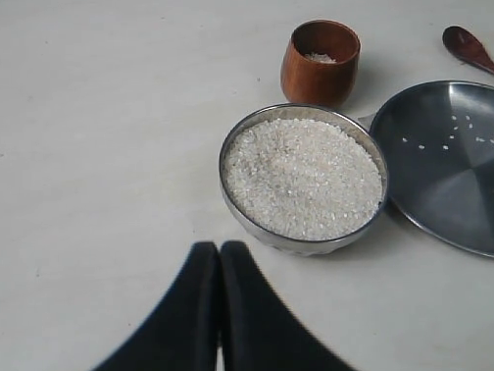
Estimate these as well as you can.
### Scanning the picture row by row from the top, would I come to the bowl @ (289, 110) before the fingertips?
Yes.

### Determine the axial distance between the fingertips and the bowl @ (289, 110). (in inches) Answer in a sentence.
In the pointing direction, the distance still to close between the jaws and the bowl @ (289, 110) is 12.8 in.

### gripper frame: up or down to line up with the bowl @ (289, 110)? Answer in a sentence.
In gripper coordinates, pointing straight at the bowl @ (289, 110) requires the gripper to move down.

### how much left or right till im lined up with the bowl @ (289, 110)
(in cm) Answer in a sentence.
The side offset from the fingertips to the bowl @ (289, 110) works out to 6.8 cm to the right.

